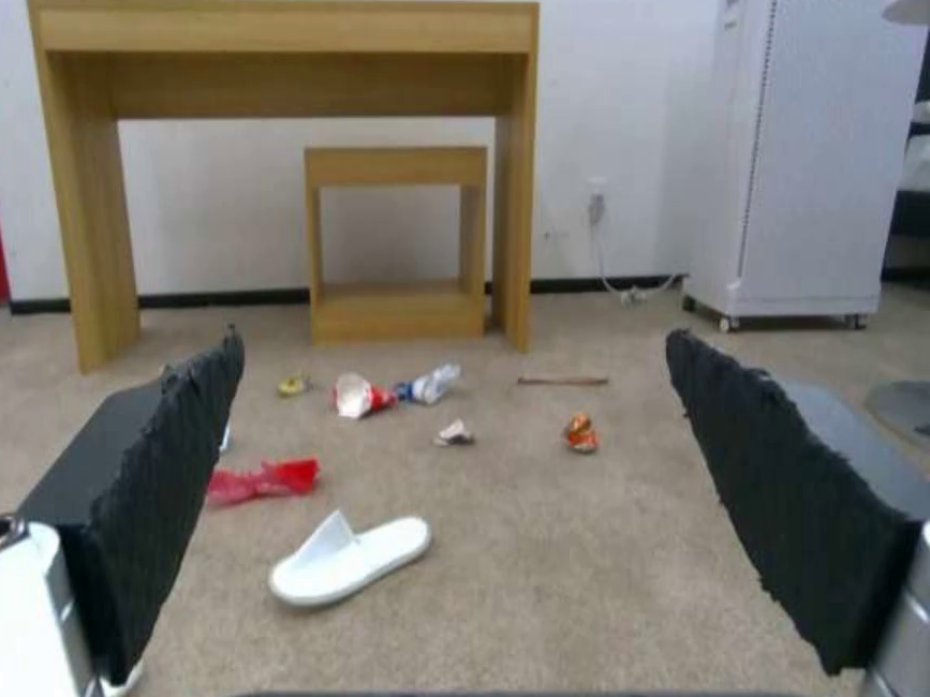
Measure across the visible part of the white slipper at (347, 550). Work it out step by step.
True span ≈ 24.8 cm
Opposite edges: (272, 592), (408, 517)
Apparent span = √((408 − 272)² + (592 − 517)²) = 155 px
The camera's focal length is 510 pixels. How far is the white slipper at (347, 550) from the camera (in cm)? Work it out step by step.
Distance = focal length × true span / apparent span = 510 × 24.8 / 155 = 81.6 cm
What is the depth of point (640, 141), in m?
2.198
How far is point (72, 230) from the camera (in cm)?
143.9
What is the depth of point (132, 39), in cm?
135.4
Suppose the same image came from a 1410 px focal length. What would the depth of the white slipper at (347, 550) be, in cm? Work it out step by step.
Distance = focal length × true span / apparent span = 1410 × 24.8 / 155 = 225.6 cm
